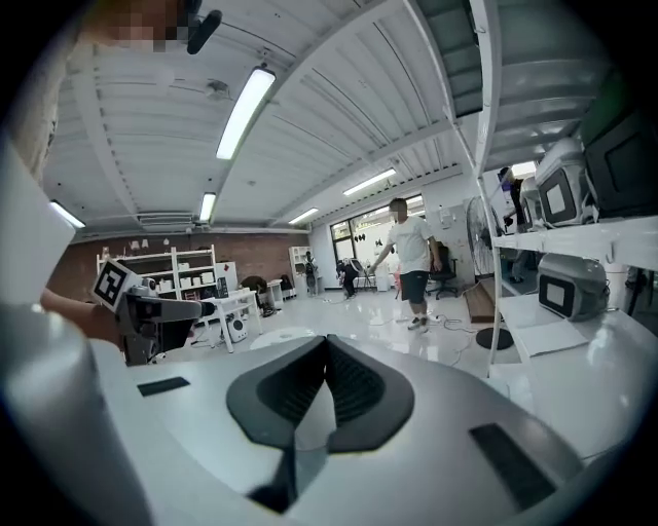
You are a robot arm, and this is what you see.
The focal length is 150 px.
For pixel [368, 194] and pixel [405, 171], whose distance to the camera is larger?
Pixel [368, 194] is farther.
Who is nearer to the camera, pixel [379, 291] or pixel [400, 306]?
That would be pixel [400, 306].
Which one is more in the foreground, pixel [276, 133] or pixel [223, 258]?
That would be pixel [276, 133].
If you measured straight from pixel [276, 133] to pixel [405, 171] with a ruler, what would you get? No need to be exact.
About 2.9m.
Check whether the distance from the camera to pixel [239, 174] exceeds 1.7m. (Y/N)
Y
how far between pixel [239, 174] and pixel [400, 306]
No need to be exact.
I get 3.9m.
